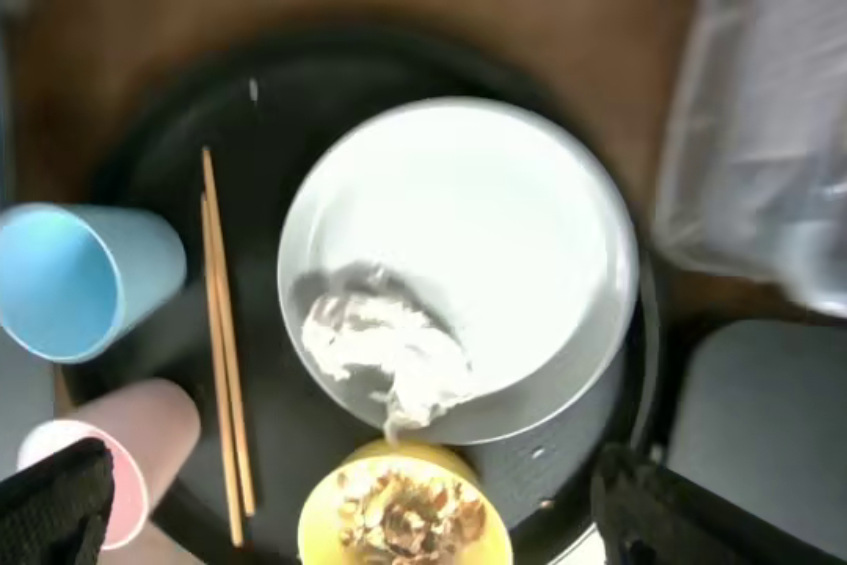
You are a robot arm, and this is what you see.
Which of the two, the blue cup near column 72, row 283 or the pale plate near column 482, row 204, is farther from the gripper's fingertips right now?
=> blue cup
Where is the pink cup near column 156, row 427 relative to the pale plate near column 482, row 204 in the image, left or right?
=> left
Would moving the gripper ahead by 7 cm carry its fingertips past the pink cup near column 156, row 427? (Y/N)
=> N
